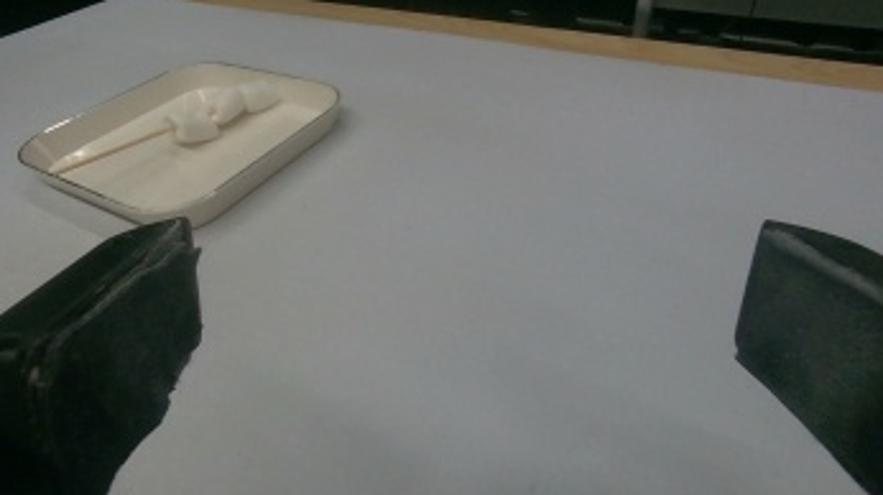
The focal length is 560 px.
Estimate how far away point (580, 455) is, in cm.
17.1
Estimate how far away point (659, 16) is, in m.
1.627
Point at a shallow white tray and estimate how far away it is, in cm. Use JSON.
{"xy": [162, 179], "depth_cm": 31.2}
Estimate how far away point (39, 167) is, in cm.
32.3
